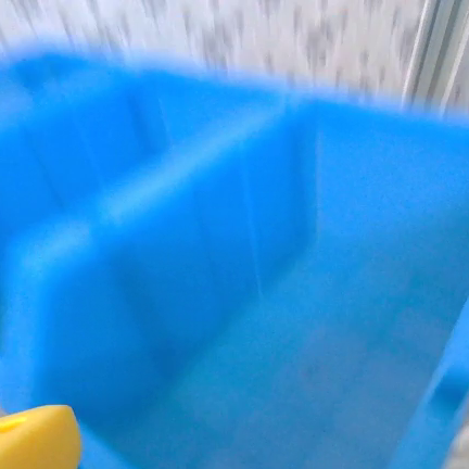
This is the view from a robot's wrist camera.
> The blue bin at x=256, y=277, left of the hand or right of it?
To reach the blue bin at x=256, y=277, the hand has to go left.
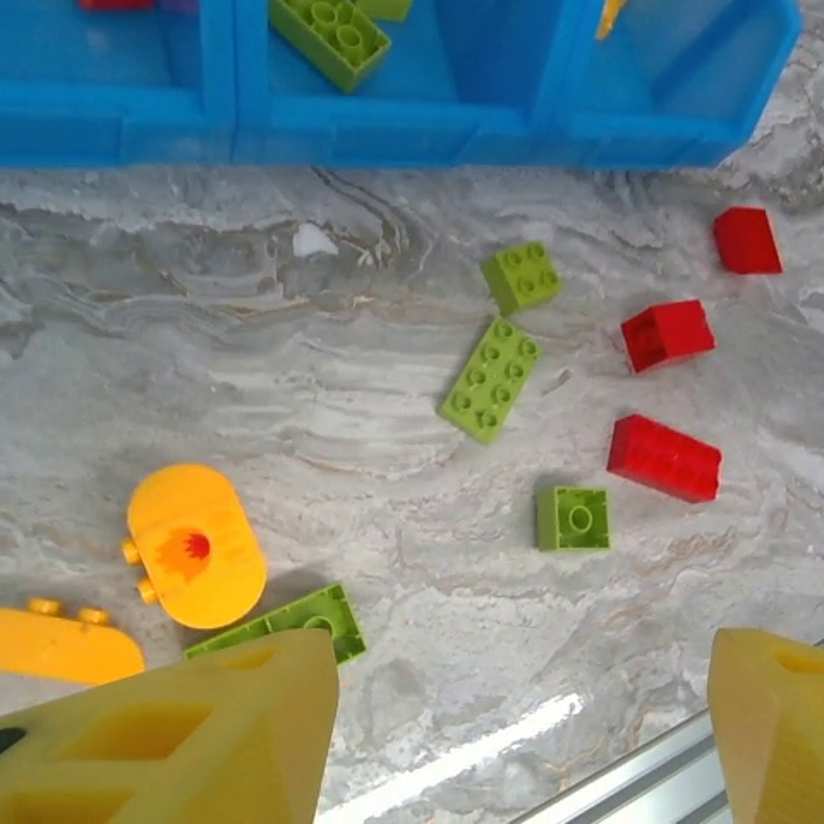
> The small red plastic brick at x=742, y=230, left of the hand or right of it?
To reach the small red plastic brick at x=742, y=230, the hand has to go right.
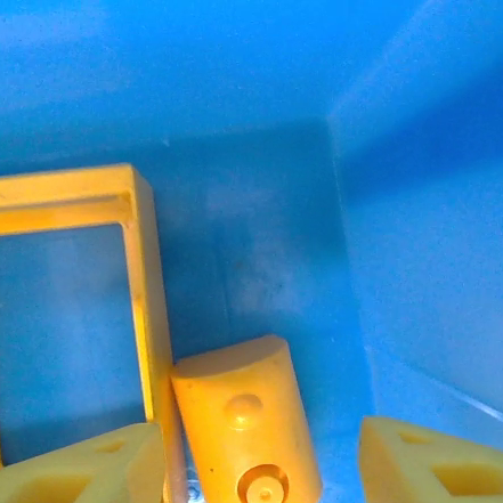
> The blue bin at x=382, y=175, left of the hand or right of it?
To reach the blue bin at x=382, y=175, the hand has to go right.
